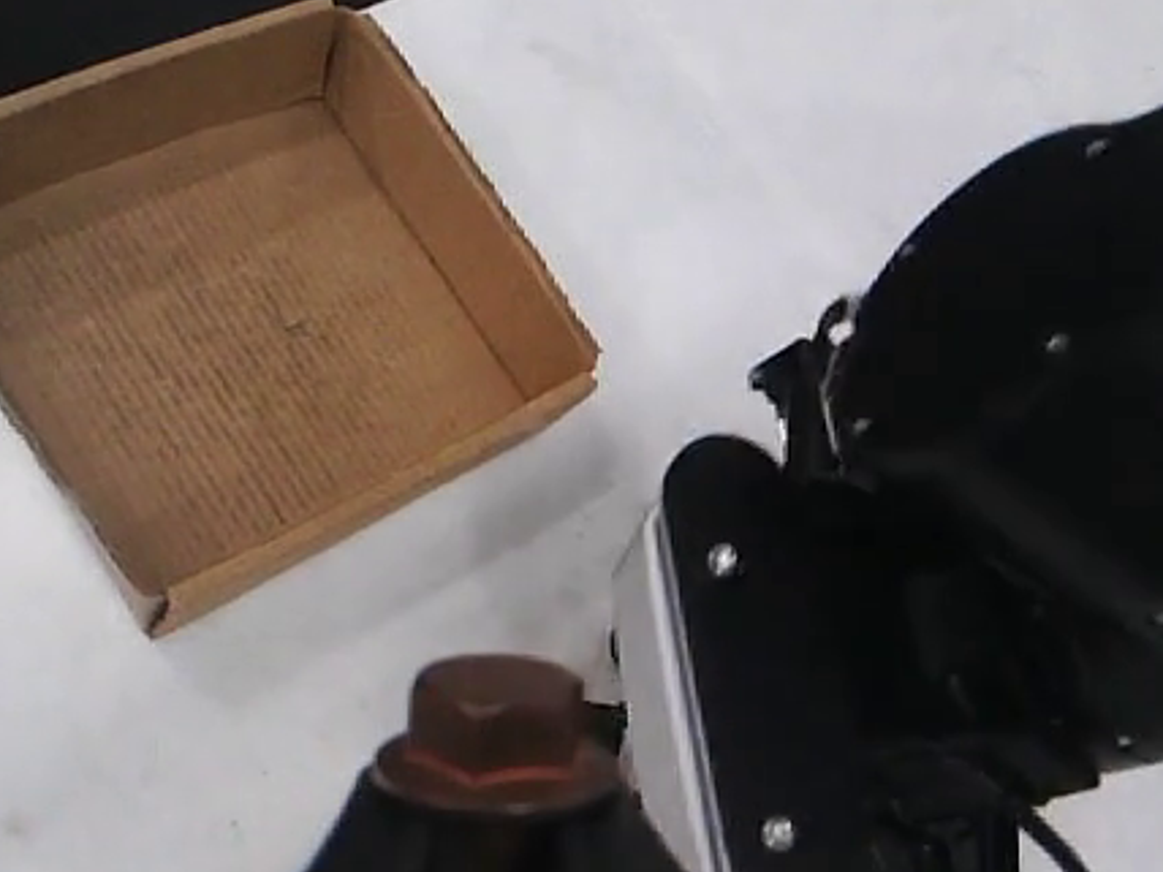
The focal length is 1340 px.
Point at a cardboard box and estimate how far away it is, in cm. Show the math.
Position in the image: (245, 305)
Edges: (0, 407), (462, 147)
Apparent size = sqrt((462 - 0)^2 + (407 - 147)^2) = 530 px
True size: about 16.5 cm
Depth = focal length * true size / apparent size = 1340 * 16.5 / 530 = 41.7 cm
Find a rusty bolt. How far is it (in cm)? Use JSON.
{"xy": [493, 726], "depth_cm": 10.4}
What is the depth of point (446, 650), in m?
0.41
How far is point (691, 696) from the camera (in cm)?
21.7
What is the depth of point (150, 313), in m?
0.42
